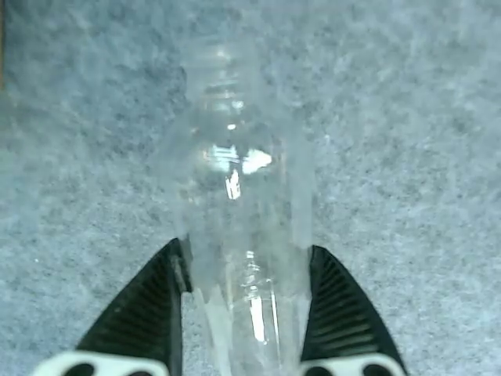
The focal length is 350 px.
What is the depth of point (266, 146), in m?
0.117
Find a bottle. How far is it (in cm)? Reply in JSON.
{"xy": [236, 168], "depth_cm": 12.1}
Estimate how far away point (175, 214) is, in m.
0.139
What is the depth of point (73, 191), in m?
0.140
